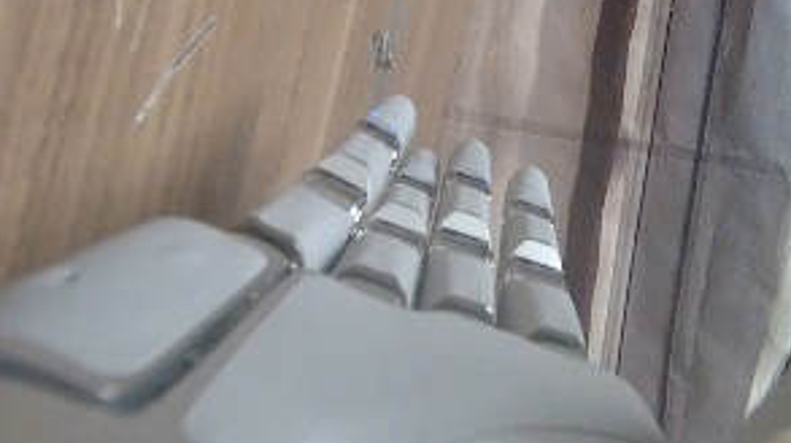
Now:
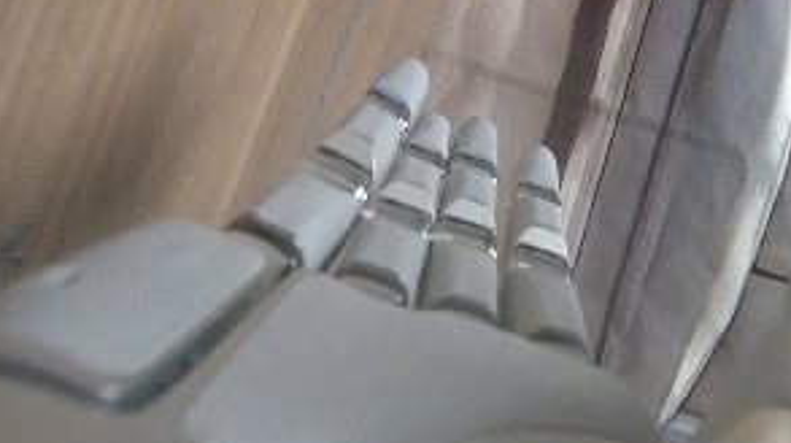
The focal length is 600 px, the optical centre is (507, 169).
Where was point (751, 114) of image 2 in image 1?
[788, 126]
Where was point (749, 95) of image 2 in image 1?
[782, 107]
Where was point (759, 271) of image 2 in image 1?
out of view
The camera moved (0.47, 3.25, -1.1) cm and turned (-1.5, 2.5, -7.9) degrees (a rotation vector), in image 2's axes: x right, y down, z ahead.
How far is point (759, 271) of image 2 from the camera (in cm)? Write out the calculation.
In image 1: out of view, so can't triangulate
Depth ≈ 60.4 cm
